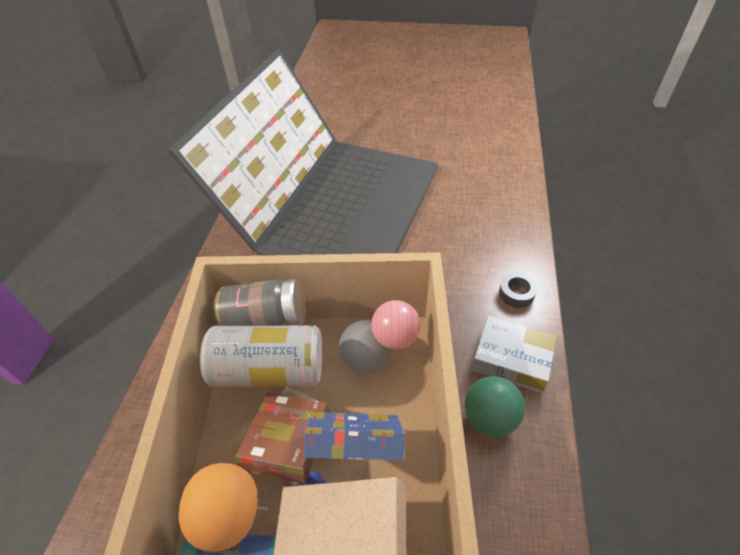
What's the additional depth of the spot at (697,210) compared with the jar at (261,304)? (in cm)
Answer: 139.4 cm.
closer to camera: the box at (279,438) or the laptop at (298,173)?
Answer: The box.
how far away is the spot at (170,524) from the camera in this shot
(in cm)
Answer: 48.9 cm.
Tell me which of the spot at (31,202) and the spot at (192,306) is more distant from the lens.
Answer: The spot at (31,202).
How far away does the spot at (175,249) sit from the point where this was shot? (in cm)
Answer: 189.6 cm.
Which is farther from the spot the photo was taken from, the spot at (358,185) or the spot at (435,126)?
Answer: The spot at (435,126).
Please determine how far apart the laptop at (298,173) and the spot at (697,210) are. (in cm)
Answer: 181.3 cm.
